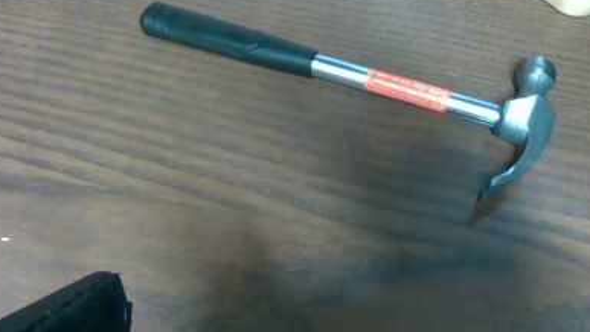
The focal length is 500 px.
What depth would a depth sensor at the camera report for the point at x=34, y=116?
~22.2 cm
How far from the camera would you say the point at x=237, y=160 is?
~20.4 cm
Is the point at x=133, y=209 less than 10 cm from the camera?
no
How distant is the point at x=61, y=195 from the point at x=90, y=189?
~1.1 cm
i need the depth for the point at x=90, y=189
~20.5 cm
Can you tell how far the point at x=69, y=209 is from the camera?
~20.3 cm
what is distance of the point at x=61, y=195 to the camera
~20.5 cm
